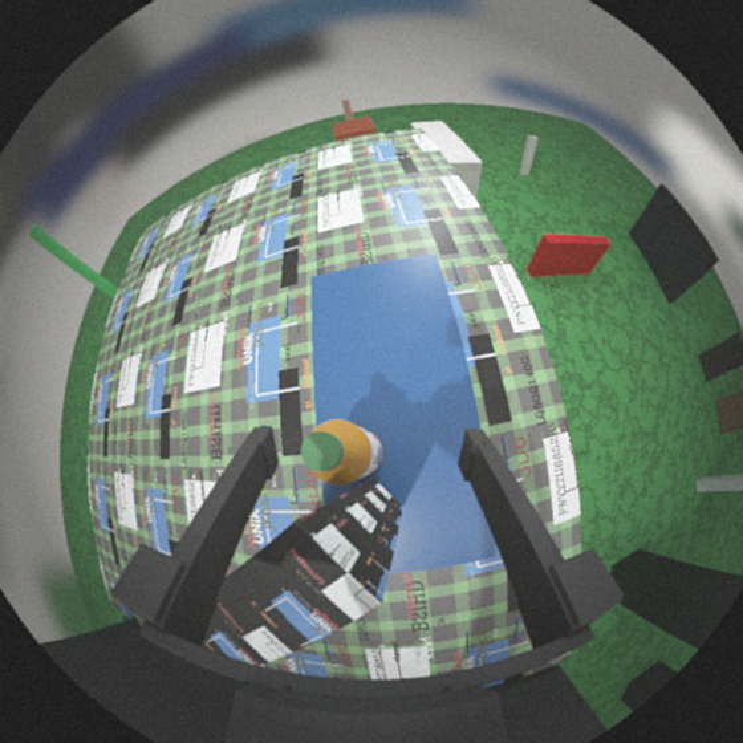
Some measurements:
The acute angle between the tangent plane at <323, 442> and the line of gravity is 90 deg.
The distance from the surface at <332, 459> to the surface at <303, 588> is 10.1 cm.
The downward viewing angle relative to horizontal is 70 deg.
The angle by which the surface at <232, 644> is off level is 0 deg.
